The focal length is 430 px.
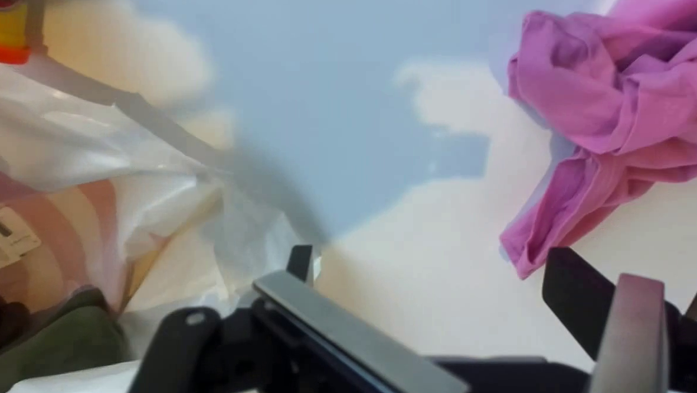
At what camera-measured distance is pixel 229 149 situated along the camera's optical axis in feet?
0.905

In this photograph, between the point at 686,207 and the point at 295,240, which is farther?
the point at 686,207

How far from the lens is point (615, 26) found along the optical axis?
0.254 meters

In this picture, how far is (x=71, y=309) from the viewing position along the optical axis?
11.02 inches

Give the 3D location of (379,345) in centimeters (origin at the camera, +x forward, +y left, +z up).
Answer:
(8.7, -0.6, -3.0)

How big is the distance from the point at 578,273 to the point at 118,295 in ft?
0.893

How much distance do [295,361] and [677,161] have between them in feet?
0.957

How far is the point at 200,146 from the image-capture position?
0.895ft

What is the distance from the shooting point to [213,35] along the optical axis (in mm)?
246

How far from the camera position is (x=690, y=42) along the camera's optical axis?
245 millimetres

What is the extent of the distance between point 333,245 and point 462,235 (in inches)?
3.89

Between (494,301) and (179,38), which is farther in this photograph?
(494,301)

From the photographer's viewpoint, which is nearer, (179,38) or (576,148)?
(179,38)

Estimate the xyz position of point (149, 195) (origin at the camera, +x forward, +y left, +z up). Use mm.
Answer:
(258, 119, 0)

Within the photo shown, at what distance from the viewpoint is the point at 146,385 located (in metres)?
0.080

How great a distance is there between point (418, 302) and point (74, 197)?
0.256 m

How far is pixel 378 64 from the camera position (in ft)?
0.865
